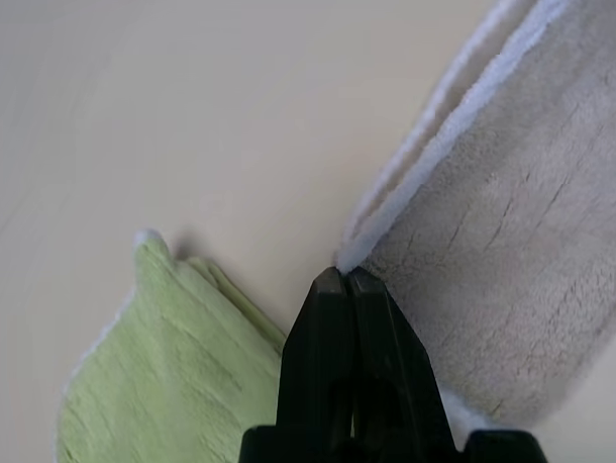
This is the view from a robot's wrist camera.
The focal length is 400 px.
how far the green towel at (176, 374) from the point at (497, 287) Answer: 5.8in.
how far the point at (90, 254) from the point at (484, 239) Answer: 10.6in.
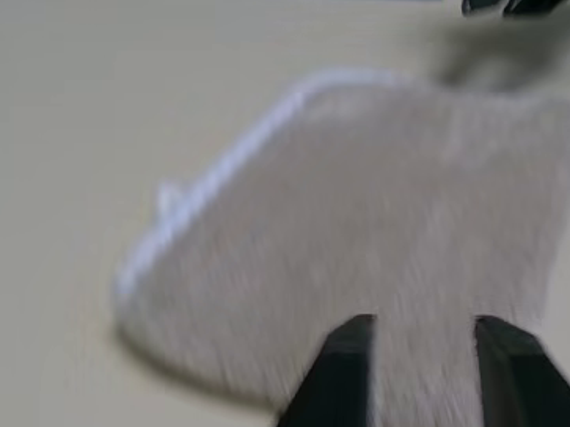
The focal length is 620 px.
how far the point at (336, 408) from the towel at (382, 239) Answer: 6.4in.
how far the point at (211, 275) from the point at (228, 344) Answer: 1.3in.
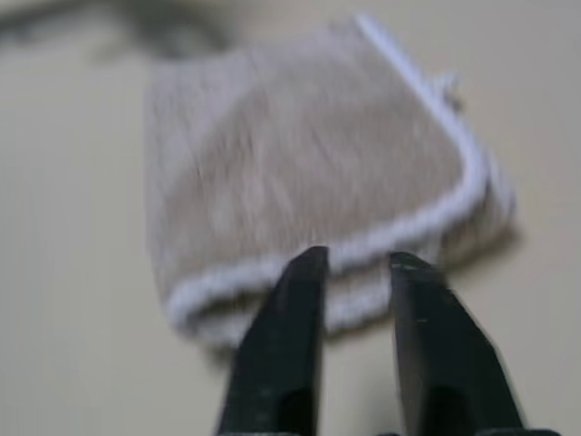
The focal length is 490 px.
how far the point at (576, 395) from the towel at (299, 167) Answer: 5.1in.
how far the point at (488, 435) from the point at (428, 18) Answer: 13.5in.
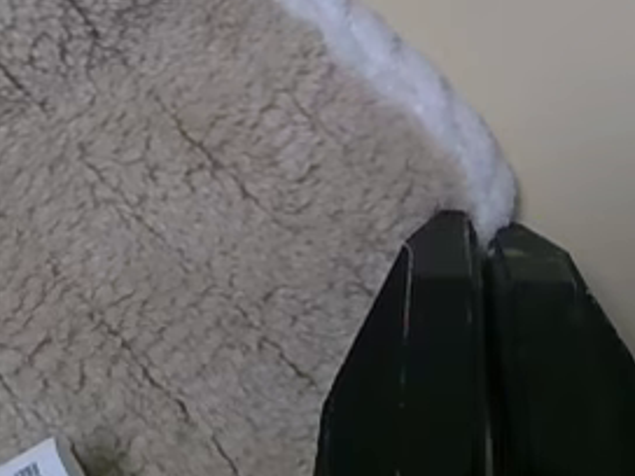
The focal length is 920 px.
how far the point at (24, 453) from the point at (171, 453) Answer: 0.7in.
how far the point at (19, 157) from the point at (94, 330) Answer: 1.1in.
